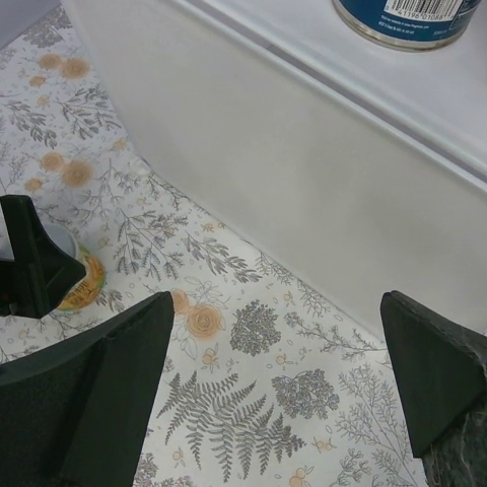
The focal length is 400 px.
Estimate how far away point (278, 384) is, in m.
0.435
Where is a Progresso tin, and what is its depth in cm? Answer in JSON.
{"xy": [401, 24], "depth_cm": 20.6}
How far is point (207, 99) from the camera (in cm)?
28.2
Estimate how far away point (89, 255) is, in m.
0.462
